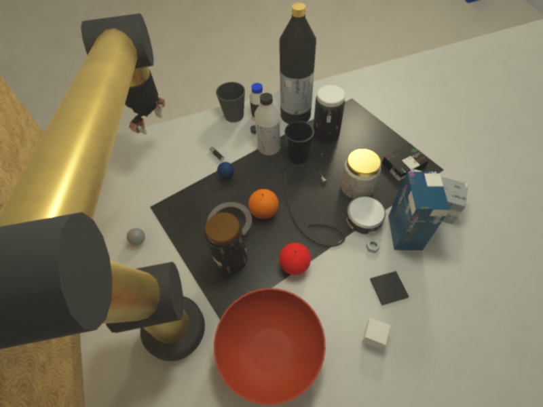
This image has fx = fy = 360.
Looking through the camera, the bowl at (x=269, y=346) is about 27.4 inches away.
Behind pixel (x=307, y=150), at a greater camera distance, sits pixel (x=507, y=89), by 6.9 inches.
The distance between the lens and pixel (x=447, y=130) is 39.4 inches.
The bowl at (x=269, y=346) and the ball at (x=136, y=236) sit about 14.7 inches from each other.
